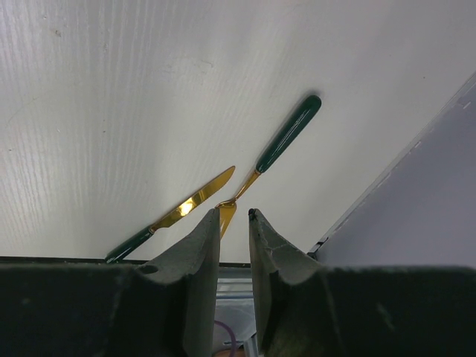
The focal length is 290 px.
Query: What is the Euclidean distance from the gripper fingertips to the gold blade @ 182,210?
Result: 15.5cm
